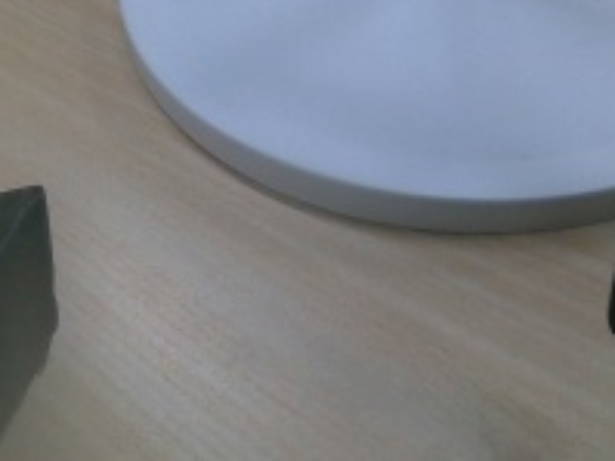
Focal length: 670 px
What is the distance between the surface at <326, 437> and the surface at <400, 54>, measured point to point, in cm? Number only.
9.9
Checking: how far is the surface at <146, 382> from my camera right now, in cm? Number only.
14.3
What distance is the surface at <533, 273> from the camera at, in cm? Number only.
15.1
